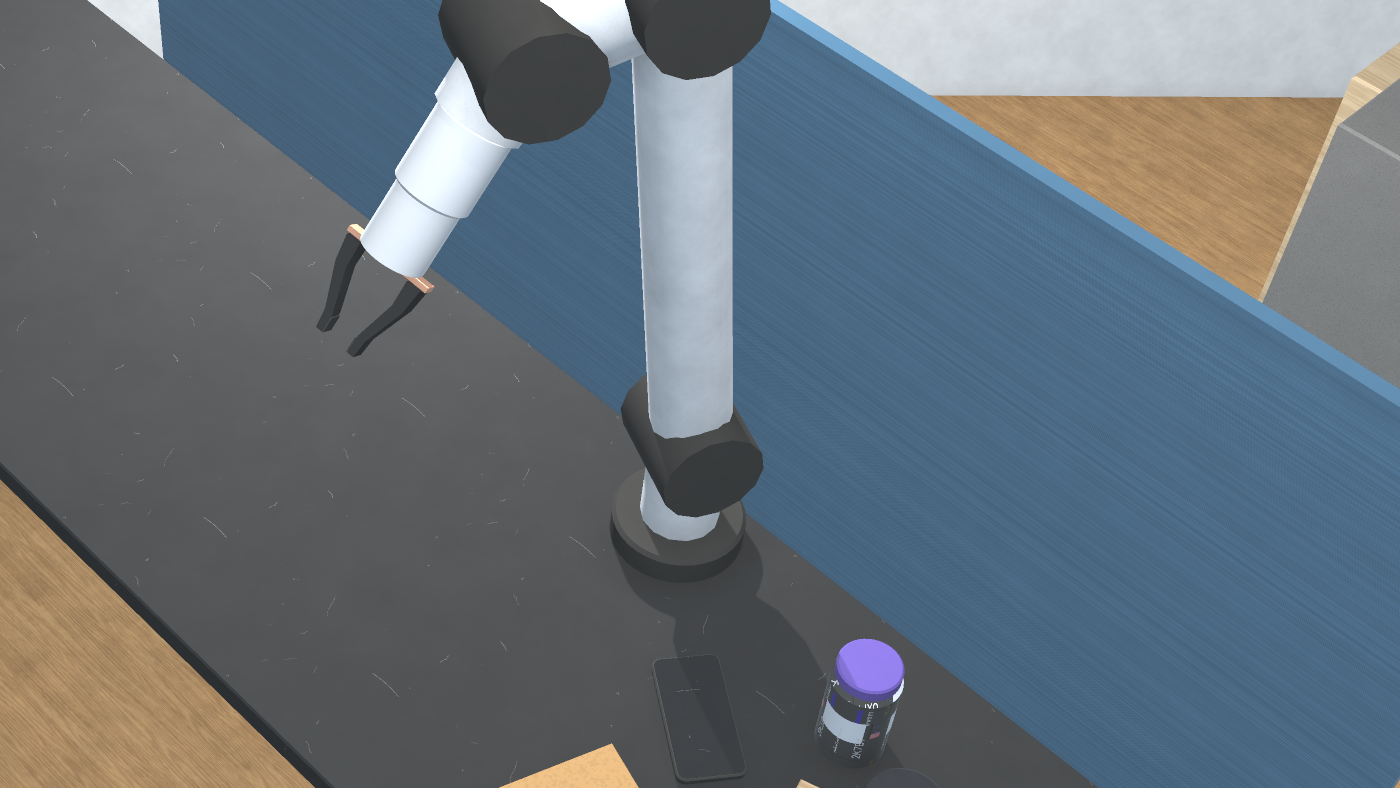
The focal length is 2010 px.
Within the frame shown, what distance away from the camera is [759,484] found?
7.870 feet

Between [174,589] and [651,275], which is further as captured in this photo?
[174,589]

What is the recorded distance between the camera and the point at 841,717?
185.3 centimetres

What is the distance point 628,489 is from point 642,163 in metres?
0.48

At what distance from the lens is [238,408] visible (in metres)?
2.14

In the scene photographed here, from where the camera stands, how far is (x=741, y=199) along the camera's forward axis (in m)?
2.17

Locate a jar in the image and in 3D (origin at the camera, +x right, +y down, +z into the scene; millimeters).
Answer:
(859, 703), at (145, 281, 1831)

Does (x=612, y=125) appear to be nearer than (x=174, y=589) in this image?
No

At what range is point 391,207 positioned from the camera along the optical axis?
1637mm

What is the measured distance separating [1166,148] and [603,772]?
277.8 cm

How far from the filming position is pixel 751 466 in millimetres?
1960

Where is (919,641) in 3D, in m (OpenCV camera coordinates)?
(0.253, 0.286, 2.324)

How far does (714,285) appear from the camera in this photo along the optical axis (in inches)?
70.14

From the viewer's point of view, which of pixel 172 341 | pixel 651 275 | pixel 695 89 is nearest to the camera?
pixel 695 89

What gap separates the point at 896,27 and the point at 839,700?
8.319 feet

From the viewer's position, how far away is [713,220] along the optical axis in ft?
5.65

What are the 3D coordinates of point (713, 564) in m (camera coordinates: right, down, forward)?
(0.014, 0.172, 2.031)

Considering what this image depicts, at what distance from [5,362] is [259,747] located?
97.8cm
